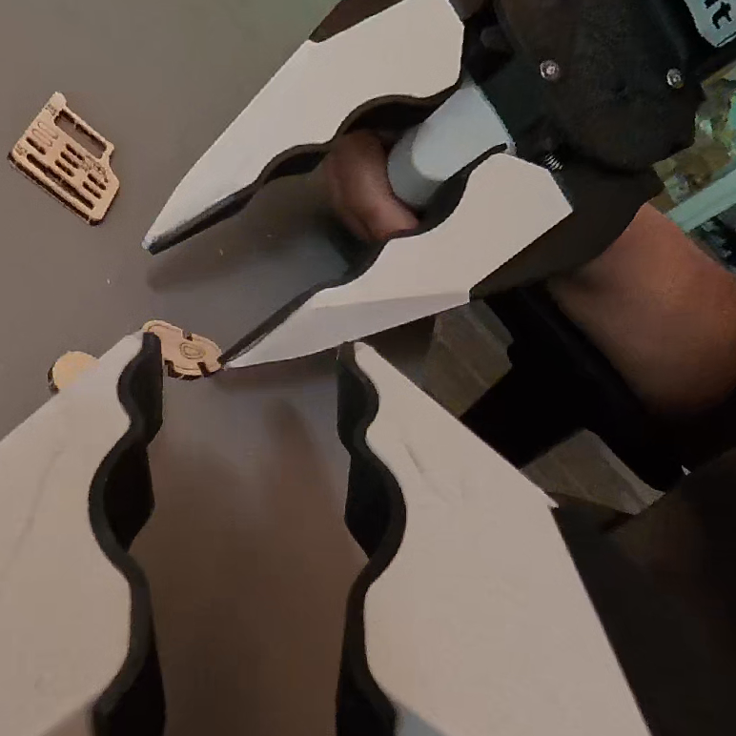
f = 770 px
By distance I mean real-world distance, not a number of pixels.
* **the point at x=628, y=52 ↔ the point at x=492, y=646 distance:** 0.198 m
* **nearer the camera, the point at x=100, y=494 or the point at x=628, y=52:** the point at x=100, y=494
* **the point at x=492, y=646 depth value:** 0.077 m
